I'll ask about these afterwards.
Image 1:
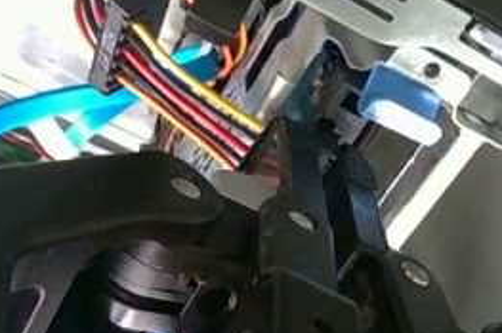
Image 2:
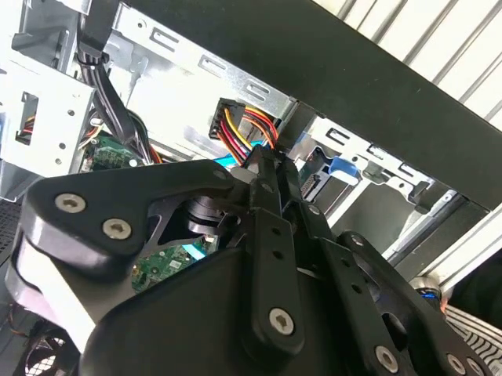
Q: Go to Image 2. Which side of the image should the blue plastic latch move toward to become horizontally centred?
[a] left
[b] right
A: [a] left
